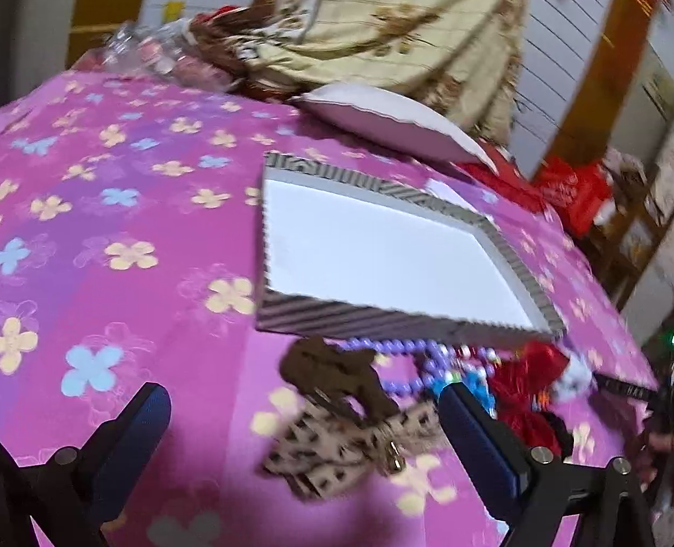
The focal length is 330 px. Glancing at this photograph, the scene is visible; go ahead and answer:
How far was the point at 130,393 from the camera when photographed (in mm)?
144

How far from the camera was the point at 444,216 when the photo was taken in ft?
1.480

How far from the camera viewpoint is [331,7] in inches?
31.96

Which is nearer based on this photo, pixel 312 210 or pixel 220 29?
pixel 312 210

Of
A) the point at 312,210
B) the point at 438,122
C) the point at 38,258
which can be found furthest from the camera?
the point at 438,122

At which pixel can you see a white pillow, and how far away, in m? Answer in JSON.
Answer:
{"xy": [392, 119], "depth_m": 0.548}

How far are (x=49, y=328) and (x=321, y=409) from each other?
174mm

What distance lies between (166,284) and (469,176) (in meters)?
0.762

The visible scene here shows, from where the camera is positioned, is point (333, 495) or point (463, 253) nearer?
point (333, 495)

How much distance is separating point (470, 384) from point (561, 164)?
149.4 cm

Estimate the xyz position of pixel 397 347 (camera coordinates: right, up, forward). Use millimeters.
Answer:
(45, -54, 236)

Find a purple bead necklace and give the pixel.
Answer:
[413, 366]

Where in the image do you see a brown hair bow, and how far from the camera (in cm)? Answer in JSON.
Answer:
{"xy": [338, 371], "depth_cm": 18.4}

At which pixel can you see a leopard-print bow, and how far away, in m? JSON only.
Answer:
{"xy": [343, 446], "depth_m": 0.136}

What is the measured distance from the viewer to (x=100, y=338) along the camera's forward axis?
15.8 cm

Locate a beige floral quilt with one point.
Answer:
(413, 11)

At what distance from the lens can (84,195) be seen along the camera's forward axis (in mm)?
244

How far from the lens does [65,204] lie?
0.740 ft

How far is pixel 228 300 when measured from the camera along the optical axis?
22.0cm

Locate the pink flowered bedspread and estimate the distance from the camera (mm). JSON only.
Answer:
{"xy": [91, 253], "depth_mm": 201}

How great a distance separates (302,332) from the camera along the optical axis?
8.54 inches

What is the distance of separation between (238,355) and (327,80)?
857 mm

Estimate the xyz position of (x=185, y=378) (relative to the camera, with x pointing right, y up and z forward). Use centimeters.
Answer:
(-8.4, -5.9, 16.5)
